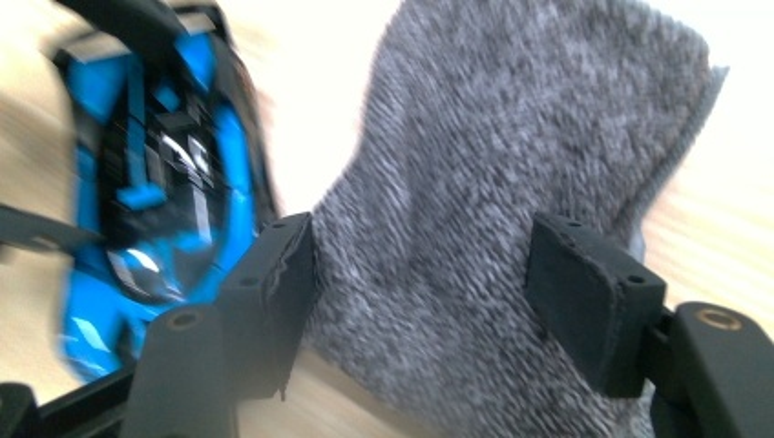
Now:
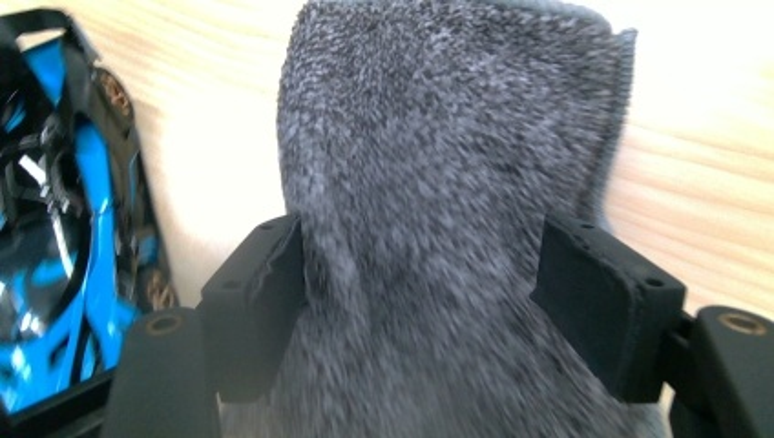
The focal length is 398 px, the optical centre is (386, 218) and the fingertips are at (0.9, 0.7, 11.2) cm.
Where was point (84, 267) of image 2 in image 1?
[222, 244]
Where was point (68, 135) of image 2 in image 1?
[212, 117]
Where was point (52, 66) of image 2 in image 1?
[201, 53]
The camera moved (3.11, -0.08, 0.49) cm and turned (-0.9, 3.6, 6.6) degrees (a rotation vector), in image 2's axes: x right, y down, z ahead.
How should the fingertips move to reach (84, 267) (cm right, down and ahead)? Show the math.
In image 1: (222, 244)
Lens distortion: small
Without the rotation = (222, 244) rotated by (0.9, -3.6, -6.6) degrees = (196, 259)
Disparity in x = 196 - 84 = 112 px
Pixels from centre = 196 - 386 = -190 px
Depth = (focal length · move right - pixels from centre · move ahead) / disparity = (398 · 3.11 - (-190) · 0.49) / 112 = (1237.78 - (-93.1)) / 112 = 1330.88 / 112 = 11.9 cm
Right of the camera = (x - centre x) · depth / focal length = (84 - 386) · 11.9 / 398 = -9.0 cm
Down from the camera = (y - centre y) · depth / focal length = (267 - 218) · 11.9 / 398 = 1.5 cm
Offset = (right, down, depth) - fingertips = (-9.0, 1.5, 11.9) - (0.9, 0.7, 11.2) = (-9.9, 0.8, 0.7) cm
If I closed now, would that point be between the fingertips? no
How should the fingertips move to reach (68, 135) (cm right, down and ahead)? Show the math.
In image 1: (212, 117)
Lens distortion: small
Without the rotation = (212, 117) rotated by (0.9, -3.6, -6.6) degrees = (169, 130)
Disparity in x = 169 - 68 = 101 px
Pixels from centre = 169 - 386 = -217 px
Depth = (focal length · move right - pixels from centre · move ahead) / disparity = (398 · 3.11 - (-217) · 0.49) / 101 = (1237.78 - (-106.33)) / 101 = 1344.11 / 101 = 13.3 cm
Right of the camera = (x - centre x) · depth / focal length = (68 - 386) · 13.3 / 398 = -10.6 cm
Down from the camera = (y - centre y) · depth / focal length = (135 - 218) · 13.3 / 398 = -2.8 cm
Offset = (right, down, depth) - fingertips = (-10.6, -2.8, 13.3) - (0.9, 0.7, 11.2) = (-11.5, -3.5, 2.1) cm
If I closed now, would that point be between the fingertips? no
